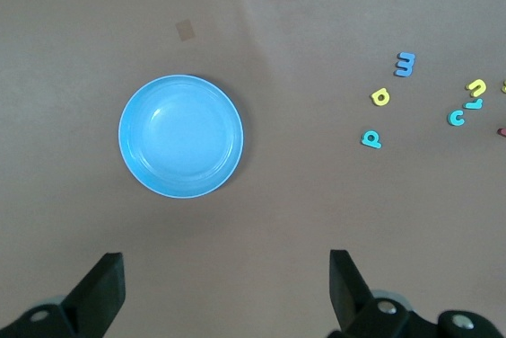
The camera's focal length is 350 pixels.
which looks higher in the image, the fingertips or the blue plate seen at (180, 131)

The blue plate seen at (180, 131).

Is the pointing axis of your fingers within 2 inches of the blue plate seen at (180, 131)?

No.

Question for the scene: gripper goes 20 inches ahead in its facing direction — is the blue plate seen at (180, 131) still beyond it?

No.

